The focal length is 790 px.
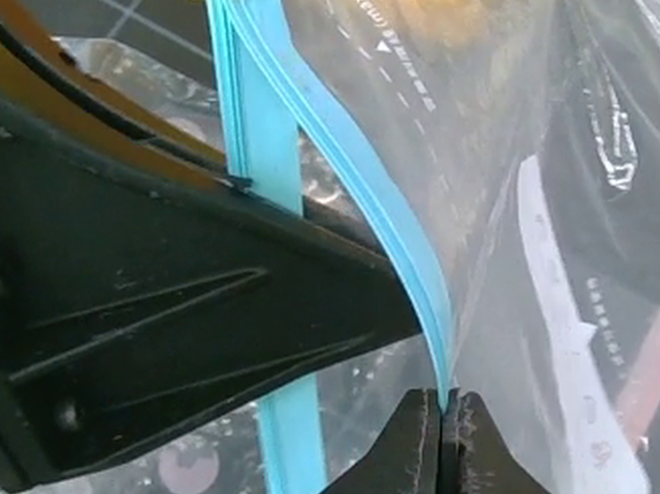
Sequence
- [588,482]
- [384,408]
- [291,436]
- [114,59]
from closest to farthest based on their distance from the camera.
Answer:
[291,436] → [588,482] → [384,408] → [114,59]

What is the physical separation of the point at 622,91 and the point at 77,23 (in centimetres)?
26.6

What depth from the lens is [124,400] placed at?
15.9 centimetres

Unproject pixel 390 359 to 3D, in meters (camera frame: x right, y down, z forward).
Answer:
(0.026, 0.047, 0.329)

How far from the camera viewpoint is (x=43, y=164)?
13.8cm

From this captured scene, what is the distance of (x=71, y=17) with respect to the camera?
423 mm

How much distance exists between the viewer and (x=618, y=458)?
28.9cm

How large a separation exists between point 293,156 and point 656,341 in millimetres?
209

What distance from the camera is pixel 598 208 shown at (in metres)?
0.32

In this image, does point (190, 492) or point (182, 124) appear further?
point (182, 124)

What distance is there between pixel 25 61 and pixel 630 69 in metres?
0.26

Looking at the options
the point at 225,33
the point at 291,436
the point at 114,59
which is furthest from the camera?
the point at 114,59

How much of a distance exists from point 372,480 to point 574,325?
23.3 centimetres

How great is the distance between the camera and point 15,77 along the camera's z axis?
0.14 meters

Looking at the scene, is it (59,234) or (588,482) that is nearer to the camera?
(59,234)

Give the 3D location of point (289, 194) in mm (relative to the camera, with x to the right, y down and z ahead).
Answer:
(-7, -10, 157)

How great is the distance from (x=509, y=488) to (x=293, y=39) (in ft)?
0.28

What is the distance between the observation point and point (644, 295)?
307 millimetres

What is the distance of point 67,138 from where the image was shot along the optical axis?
0.434 ft

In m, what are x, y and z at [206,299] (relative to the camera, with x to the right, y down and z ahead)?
(-0.023, 0.010, 0.154)

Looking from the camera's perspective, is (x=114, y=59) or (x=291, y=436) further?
(x=114, y=59)

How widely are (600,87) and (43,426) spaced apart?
266mm

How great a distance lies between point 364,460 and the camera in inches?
4.12
